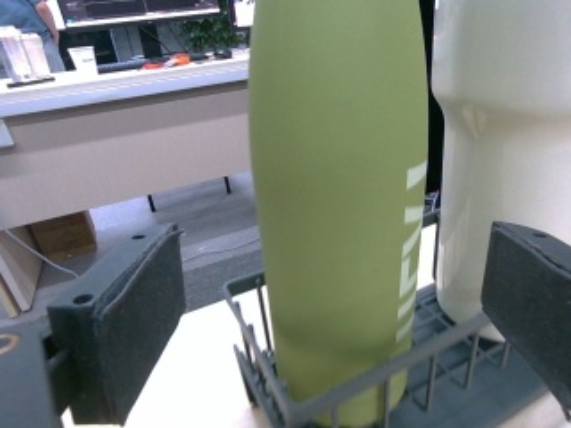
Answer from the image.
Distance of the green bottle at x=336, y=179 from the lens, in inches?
Roughly 5.0 in.
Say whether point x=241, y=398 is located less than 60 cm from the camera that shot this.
Yes
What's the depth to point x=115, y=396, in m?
About 0.070 m from the camera.
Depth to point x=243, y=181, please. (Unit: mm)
Looks like 2373 mm.
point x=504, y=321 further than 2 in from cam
Yes
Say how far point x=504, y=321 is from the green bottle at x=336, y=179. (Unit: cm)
I get 6.4 cm.
